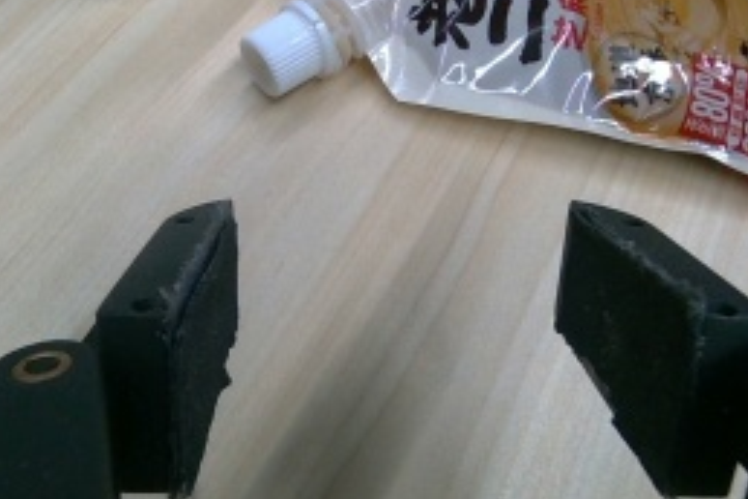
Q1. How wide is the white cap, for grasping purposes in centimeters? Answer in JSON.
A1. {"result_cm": 2.1}

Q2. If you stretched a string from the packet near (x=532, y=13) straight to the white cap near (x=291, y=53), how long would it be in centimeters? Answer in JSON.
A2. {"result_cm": 6.4}

